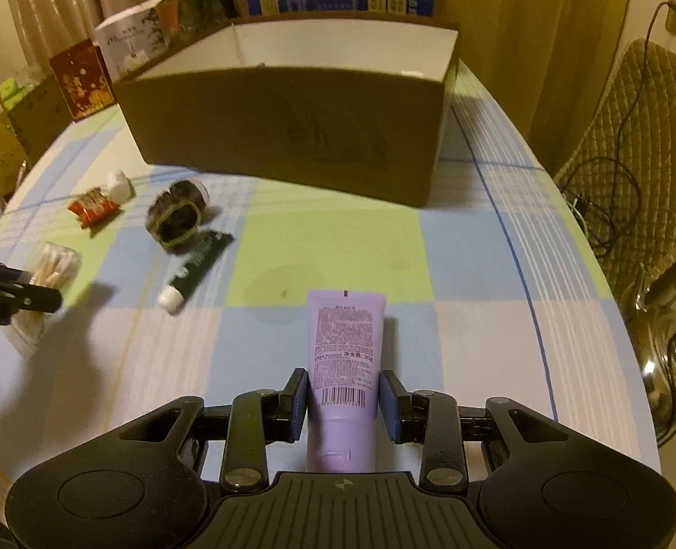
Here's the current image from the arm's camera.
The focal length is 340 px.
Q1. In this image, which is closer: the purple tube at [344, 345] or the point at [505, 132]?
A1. the purple tube at [344, 345]

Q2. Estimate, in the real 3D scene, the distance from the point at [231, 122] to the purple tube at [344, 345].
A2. 23.4 centimeters

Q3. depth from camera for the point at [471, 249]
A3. 25.8 centimeters

